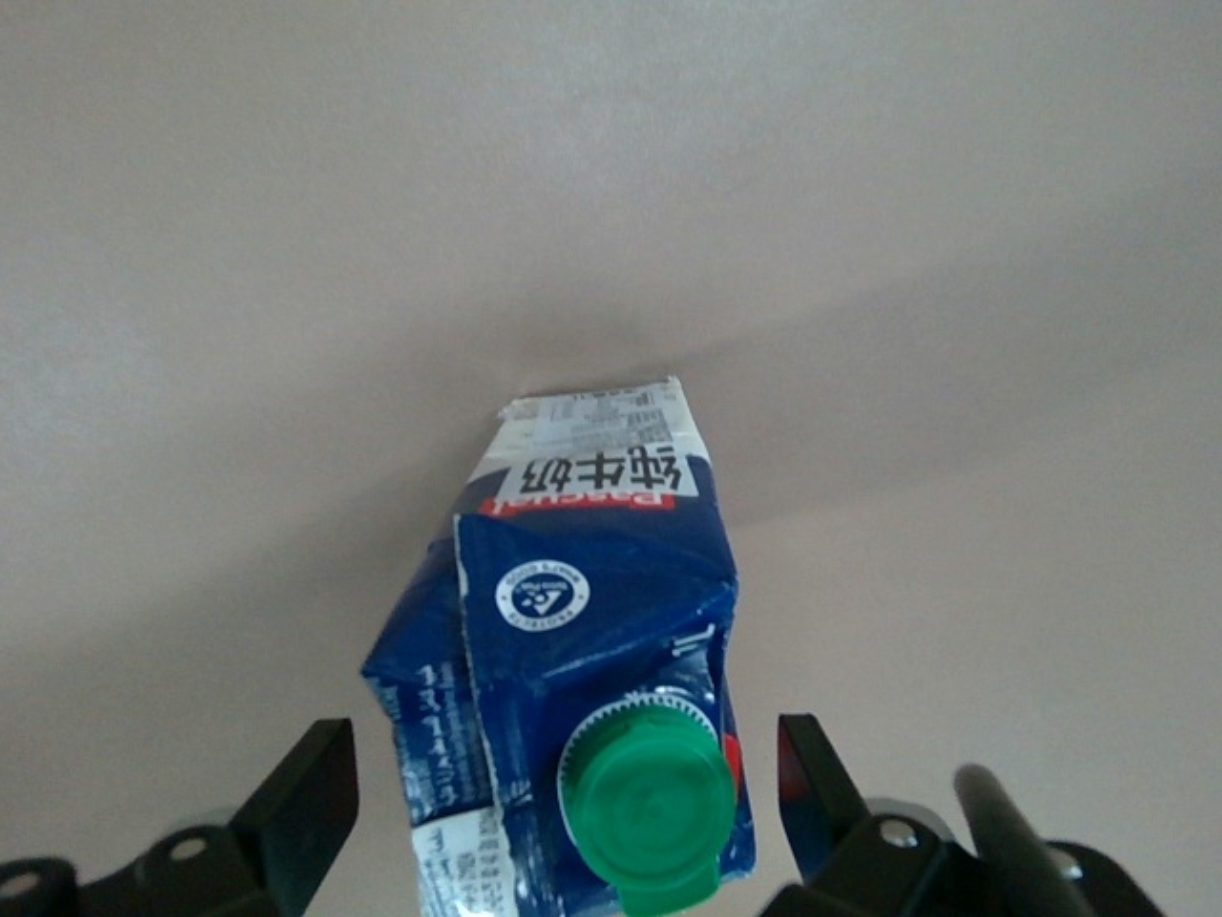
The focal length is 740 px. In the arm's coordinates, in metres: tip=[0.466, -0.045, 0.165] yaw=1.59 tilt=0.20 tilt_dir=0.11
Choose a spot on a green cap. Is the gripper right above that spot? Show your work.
Green cap: at (646, 784)
Going straight down, the gripper lands at: (566, 730)
Error right in the picture ~ 0.015 m
Error up in the picture ~ 0.014 m (measured in the arm's xy plane; from this camera angle, the point appears below the landing spot)
Picture right, in the arm's axes = (cos(yaw), sin(yaw)) = (cos(1.59), sin(1.59)) = (-0.019, 1.000)
Picture up, in the arm's axes = (-sin(yaw), cos(yaw)) = (-1.000, -0.019)
Move = error right * picture right + error up * picture up = 0.015 * (-0.019, 1.000) + 0.014 * (-1.000, -0.019) = (-0.014, 0.015) m
Target = tip + move = (0.466, -0.045) + (-0.014, 0.015) = (0.452, -0.030) m
Length of the move = sqrt((-0.014)**2 + 0.015**2) = 0.021 m
Lined up (within 0.02 m)? 0.021 >= 0.02, so no
